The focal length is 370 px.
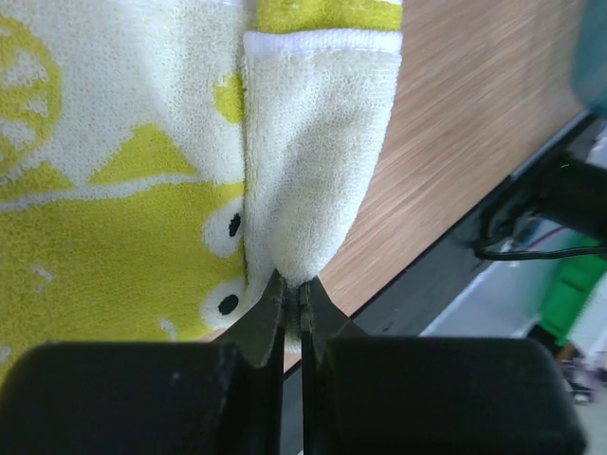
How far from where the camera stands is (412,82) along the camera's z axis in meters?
0.182

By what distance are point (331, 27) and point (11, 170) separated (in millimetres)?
89

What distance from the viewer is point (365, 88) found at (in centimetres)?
10.8

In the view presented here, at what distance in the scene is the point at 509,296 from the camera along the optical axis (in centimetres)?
51.4

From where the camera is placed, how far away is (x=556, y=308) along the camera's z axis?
0.673m

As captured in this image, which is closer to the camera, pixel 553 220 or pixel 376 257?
pixel 376 257

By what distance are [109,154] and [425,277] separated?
25.9 centimetres

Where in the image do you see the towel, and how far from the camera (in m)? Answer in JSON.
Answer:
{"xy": [133, 218], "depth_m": 0.113}

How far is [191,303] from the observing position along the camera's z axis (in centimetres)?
13.9

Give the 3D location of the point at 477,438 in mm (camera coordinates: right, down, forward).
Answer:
(13, 16, 28)

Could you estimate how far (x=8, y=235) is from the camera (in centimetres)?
9.7

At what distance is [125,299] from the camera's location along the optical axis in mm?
123

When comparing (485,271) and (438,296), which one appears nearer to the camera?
(438,296)

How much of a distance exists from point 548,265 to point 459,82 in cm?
49.4

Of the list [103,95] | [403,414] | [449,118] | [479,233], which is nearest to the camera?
[403,414]

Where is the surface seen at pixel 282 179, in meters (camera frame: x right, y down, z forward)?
(-0.007, -0.016, 0.123)

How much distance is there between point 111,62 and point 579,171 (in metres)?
0.376

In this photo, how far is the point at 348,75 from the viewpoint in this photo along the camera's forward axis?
0.106 metres
